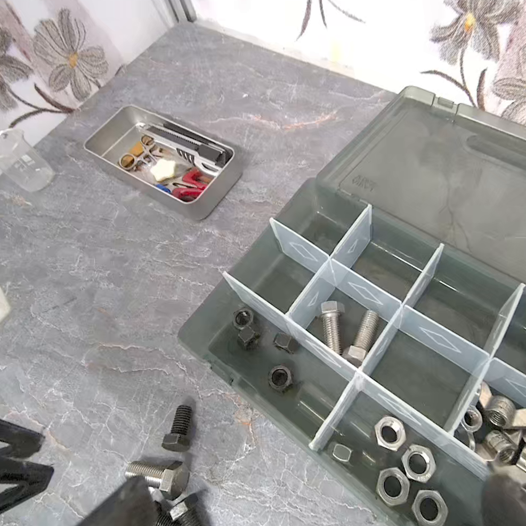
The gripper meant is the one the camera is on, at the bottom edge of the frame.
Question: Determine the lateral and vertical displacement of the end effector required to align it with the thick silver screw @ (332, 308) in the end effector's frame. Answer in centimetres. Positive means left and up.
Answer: [-1.8, -6.9]

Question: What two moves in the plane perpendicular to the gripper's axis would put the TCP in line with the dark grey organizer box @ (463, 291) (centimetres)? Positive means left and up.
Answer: [-14.1, -6.1]

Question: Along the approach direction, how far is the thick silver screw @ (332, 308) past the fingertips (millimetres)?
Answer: 224

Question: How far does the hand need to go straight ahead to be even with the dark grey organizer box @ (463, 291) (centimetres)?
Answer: 24.2

